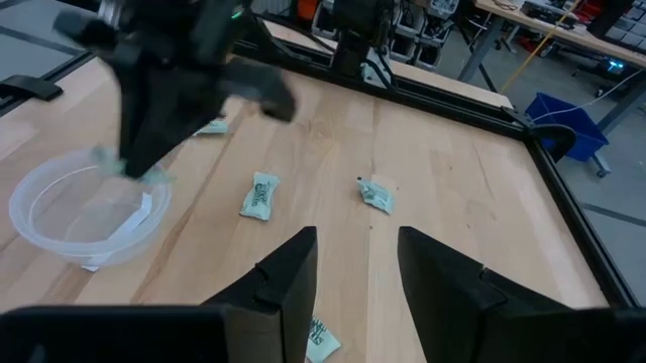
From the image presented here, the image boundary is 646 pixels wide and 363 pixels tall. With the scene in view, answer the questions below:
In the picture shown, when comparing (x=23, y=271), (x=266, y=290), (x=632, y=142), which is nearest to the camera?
(x=266, y=290)

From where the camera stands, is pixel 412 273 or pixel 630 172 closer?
pixel 412 273

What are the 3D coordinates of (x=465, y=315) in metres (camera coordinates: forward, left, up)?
(0.064, -0.028, -0.026)

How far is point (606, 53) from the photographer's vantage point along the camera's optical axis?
1849 millimetres

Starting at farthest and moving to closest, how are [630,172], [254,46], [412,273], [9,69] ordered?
[630,172], [9,69], [254,46], [412,273]

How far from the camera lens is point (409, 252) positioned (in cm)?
9.3

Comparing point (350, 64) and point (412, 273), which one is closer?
point (412, 273)

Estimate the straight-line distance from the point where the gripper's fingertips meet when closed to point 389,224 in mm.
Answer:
284

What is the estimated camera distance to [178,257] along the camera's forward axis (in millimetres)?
291

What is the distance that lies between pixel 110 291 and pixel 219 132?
22.5 centimetres

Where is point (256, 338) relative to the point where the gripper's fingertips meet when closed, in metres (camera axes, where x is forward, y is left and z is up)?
(-0.064, 0.020, -0.003)

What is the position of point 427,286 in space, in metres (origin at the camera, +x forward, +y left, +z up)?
(0.082, -0.026, -0.026)

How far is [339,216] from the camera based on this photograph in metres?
0.374

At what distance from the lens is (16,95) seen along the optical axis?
375 millimetres

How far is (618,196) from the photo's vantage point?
2.208 m

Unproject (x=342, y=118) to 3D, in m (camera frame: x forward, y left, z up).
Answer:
(0.515, -0.027, 0.102)

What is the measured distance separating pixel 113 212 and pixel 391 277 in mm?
275

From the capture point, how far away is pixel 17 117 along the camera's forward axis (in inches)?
13.93

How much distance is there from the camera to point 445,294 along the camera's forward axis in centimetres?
7.2

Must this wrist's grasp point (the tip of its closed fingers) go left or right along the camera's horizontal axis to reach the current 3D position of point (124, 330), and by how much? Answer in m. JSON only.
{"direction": "left", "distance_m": 0.032}

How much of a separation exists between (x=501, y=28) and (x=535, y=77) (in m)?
1.606

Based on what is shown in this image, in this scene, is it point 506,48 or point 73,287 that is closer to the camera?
point 73,287

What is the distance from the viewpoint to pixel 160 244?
0.970ft

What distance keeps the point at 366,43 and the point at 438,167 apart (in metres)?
0.240

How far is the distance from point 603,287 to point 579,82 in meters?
4.143

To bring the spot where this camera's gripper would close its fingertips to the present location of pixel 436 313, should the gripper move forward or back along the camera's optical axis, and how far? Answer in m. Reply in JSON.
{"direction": "back", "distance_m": 0.032}

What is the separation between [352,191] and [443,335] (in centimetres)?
33.5
